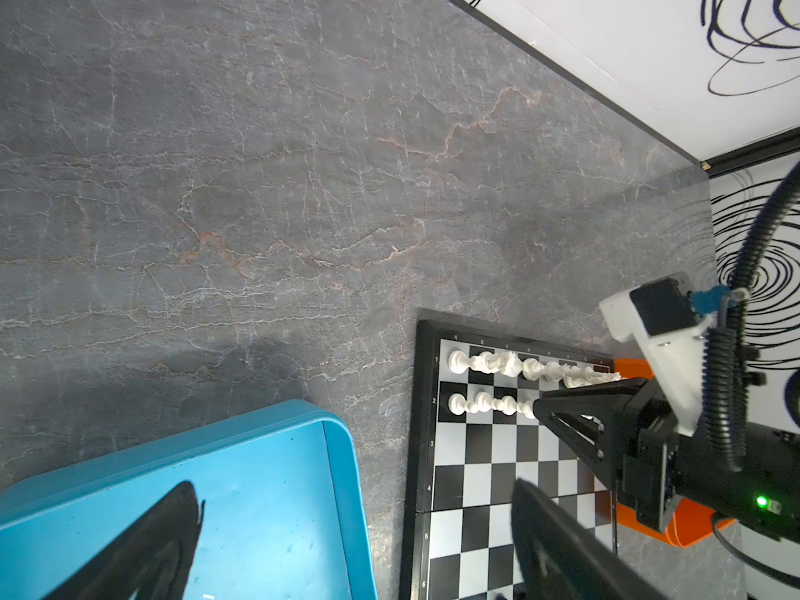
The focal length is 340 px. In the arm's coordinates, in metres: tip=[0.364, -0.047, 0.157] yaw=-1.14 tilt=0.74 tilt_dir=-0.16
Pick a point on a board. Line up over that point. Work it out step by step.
Board: at (471, 453)
Where the gripper would land: (255, 417)
Gap right in the picture ≈ 0.181 m
Gap up in the picture ≈ -0.041 m
Picture right, in the arm's axes = (cos(yaw), sin(yaw)) = (cos(-1.14), sin(-1.14)) = (0.418, -0.909)
Picture up, in the arm's axes = (-sin(yaw), cos(yaw)) = (0.909, 0.418)
Move = gap right × picture right + gap up × picture up = 0.181 × (0.418, -0.909) + (-0.041) × (0.909, 0.418) = (0.038, -0.182) m
Target = tip + move = (0.364, -0.047) + (0.038, -0.182) = (0.402, -0.229) m
Distance to move = √(0.038² + (-0.182)²) = 0.186 m
Lined up already (within 0.02 m)? 0.186 ≥ 0.02, so no
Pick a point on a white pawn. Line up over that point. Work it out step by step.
White pawn: at (458, 403)
Where the gripper would land: (255, 417)
Gap right in the picture ≈ 0.161 m
Gap up in the picture ≈ 0.000 m
Picture right, in the arm's axes = (cos(yaw), sin(yaw)) = (cos(-1.14), sin(-1.14)) = (0.418, -0.909)
Picture up, in the arm's axes = (-sin(yaw), cos(yaw)) = (0.909, 0.418)
Move = gap right × picture right + gap up × picture up = 0.161 × (0.418, -0.909) + 0.000 × (0.909, 0.418) = (0.067, -0.146) m
Target = tip + move = (0.364, -0.047) + (0.067, -0.146) = (0.431, -0.193) m
Distance to move = √(0.067² + (-0.146)²) = 0.161 m
Lined up already (within 0.02 m)? 0.161 ≥ 0.02, so no
